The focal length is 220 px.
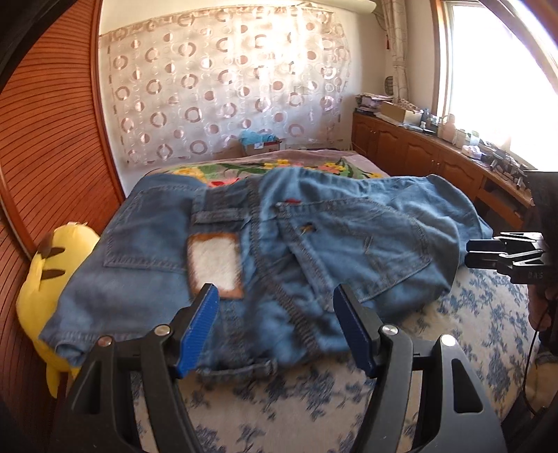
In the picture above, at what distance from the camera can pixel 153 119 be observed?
1.48 m

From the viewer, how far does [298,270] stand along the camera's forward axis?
0.663 feet

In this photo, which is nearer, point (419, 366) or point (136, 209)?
point (419, 366)

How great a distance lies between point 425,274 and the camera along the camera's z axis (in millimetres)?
183

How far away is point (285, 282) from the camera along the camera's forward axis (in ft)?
0.64

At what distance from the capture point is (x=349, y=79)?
166.0 centimetres

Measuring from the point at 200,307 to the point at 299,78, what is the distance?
2.08m

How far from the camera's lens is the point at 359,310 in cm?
8.4

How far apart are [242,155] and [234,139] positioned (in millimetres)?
177

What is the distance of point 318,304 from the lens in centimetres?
16.5

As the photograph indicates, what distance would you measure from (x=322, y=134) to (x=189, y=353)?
2.20 m

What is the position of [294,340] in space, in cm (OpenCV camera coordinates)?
(1.2, 7.9, 14.1)

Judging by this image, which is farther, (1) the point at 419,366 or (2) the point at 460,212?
(2) the point at 460,212

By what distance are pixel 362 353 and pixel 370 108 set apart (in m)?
2.23

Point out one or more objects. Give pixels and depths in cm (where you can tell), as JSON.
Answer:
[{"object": "bright floral blanket", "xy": [244, 167], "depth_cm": 116.7}, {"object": "slatted wooden door", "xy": [45, 157]}, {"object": "white patch label", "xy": [216, 265], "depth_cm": 20.0}, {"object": "cluttered wooden cabinet", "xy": [436, 153], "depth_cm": 112.5}, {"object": "yellow plush toy", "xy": [52, 279]}]

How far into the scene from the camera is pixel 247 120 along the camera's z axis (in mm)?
1751

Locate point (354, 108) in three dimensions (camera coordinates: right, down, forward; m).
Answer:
(0.804, -1.293, 1.876)

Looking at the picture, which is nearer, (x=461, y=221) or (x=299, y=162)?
(x=461, y=221)
